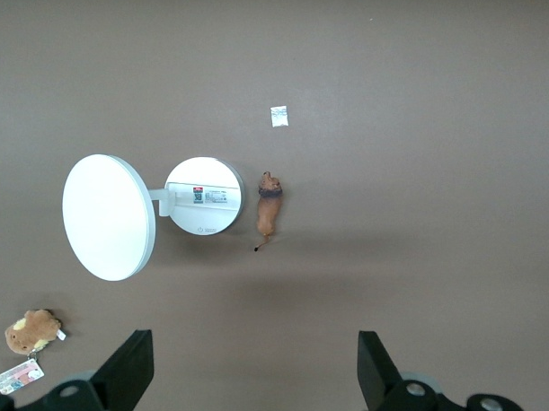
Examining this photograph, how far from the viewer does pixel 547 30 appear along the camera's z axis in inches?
19.28

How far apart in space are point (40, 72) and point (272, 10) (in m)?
0.374

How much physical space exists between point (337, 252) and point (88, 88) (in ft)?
1.534

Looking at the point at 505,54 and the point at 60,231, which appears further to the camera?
the point at 60,231

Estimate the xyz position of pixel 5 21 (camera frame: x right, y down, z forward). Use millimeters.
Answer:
(-415, -285, 543)

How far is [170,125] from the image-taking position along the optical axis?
543 mm

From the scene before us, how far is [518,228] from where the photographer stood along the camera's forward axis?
1.718 ft

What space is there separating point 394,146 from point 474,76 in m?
0.153

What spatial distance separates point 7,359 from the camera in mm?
608

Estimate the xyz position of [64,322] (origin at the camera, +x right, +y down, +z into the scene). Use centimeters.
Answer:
(-35.9, 20.0, 59.3)

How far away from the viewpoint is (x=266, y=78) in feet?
1.721

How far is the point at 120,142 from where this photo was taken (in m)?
0.551

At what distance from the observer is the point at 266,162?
539 mm

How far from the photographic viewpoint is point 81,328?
59.2cm

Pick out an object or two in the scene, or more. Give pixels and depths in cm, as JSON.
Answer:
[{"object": "brown tagged plush", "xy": [30, 331], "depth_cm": 55.9}, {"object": "small white packet", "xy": [279, 117], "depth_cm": 53.0}]

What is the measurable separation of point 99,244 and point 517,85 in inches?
23.13

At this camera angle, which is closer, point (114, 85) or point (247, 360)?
point (114, 85)
